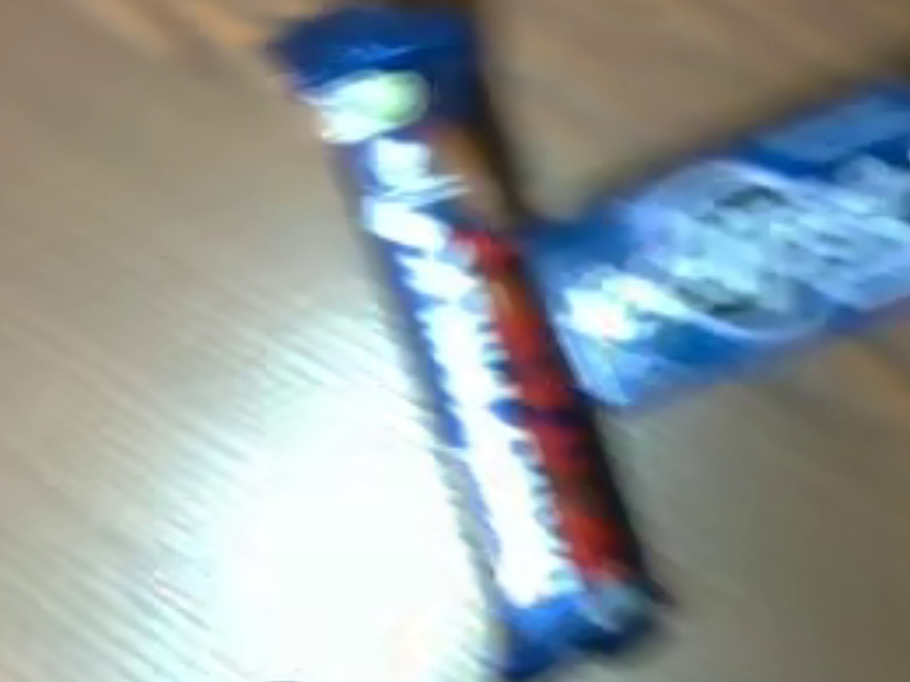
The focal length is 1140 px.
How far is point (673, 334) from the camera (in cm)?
21.1
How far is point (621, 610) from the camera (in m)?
0.235
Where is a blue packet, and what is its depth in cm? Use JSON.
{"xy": [824, 222], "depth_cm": 20.3}
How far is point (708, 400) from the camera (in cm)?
23.6
